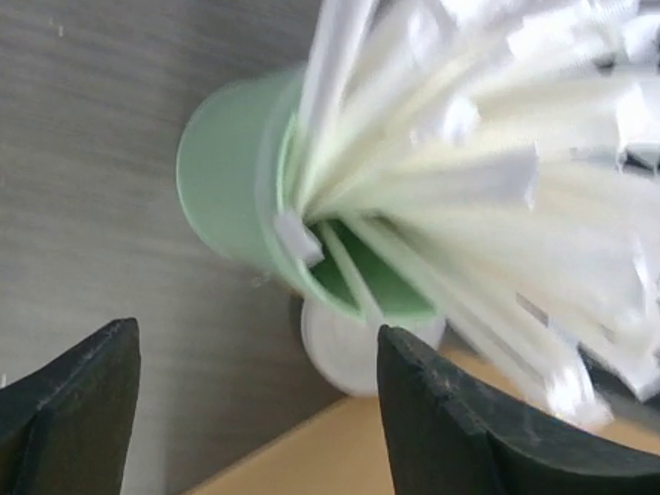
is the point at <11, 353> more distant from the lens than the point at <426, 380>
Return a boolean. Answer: True
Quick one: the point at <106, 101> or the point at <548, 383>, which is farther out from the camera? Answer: The point at <106, 101>
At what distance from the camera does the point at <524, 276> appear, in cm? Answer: Approximately 21.4 cm
